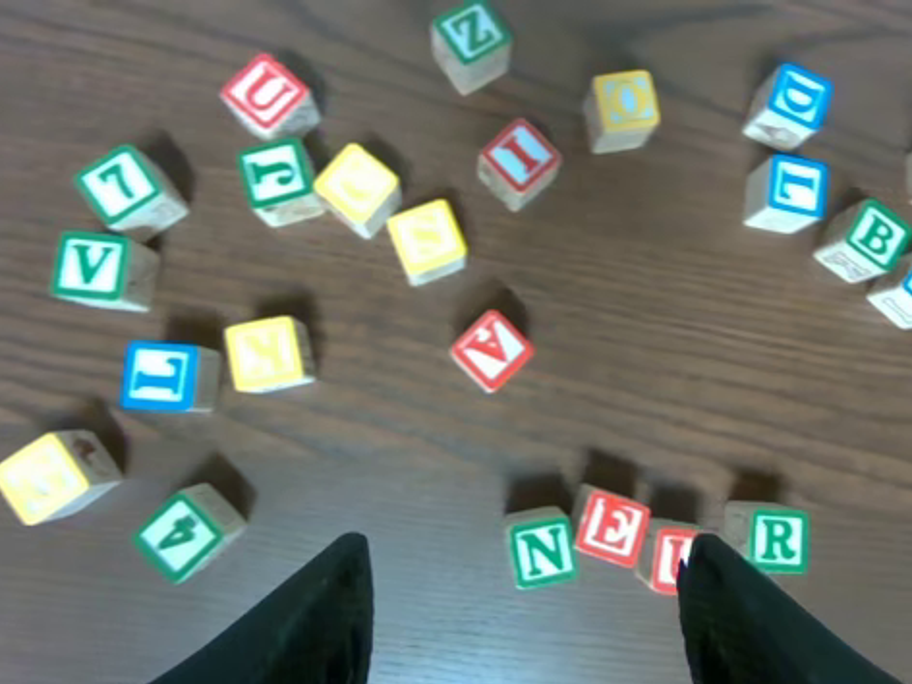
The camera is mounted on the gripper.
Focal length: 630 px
### If the column index for the pale-yellow-topped wooden cube at [356, 184] were accidentally copied from the blue-framed cube at [172, 370], would it be too large or too small, with columns numbered left to right? Return JSON.
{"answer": "too small"}

### If something were placed exactly halfway between the pale-yellow-topped wooden cube at [356, 184] and the blue-framed cube at [172, 370], would it appear to the right of the pale-yellow-topped wooden cube at [356, 184]? Return JSON.
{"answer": "no"}

